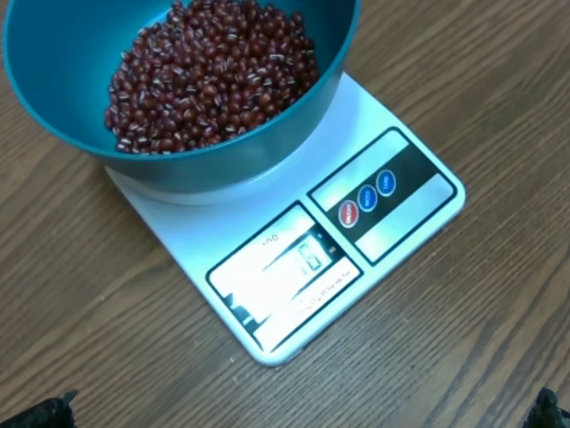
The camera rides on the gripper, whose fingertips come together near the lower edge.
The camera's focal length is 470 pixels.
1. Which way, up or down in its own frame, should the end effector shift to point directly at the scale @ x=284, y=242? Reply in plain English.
In the end effector's frame, pointing straight at the scale @ x=284, y=242 requires the gripper to move down.
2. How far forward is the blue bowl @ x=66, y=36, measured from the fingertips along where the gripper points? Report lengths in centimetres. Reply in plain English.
The gripper's remaining advance to be level with the blue bowl @ x=66, y=36 is 20.5 cm.
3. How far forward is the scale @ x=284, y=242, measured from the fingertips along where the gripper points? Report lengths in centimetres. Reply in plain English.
The gripper's remaining advance to be level with the scale @ x=284, y=242 is 16.5 cm.
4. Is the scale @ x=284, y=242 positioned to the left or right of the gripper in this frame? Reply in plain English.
To grasp the scale @ x=284, y=242, the jaws have to slide left.
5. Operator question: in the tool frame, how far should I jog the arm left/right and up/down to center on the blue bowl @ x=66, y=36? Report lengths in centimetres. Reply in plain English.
In the gripper's own frame, pointing the fingers straight at the blue bowl @ x=66, y=36 calls for a shift of 12.9 cm to the left and 7.1 cm up.
